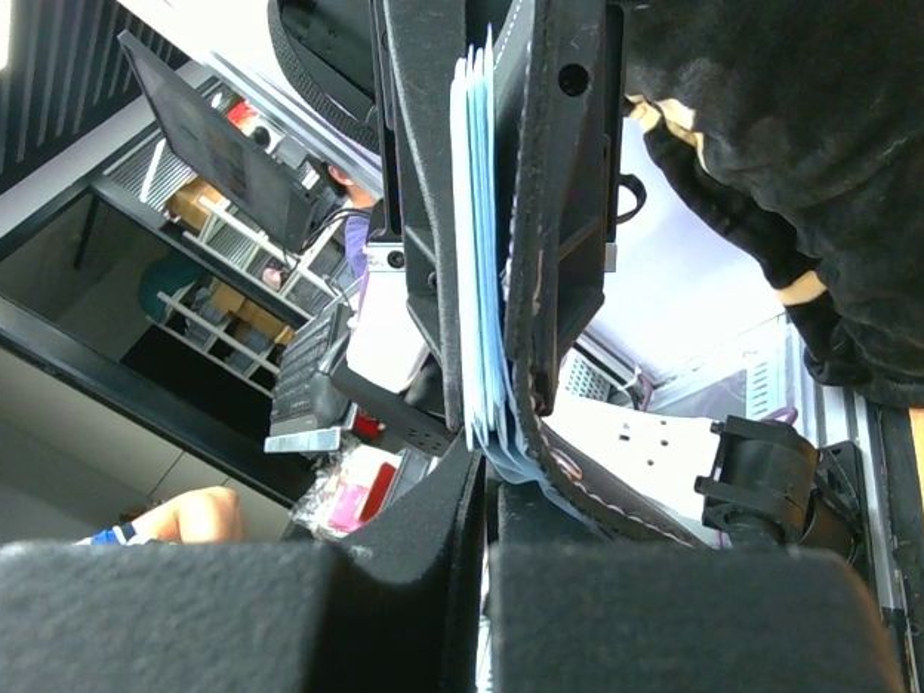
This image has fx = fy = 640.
> The cards at <479, 252> — how far ahead of the fingertips along the approach axis?
17 mm
> What lateral offset separates the cards at <479, 252> from the gripper's fingertips?
left by 2 mm
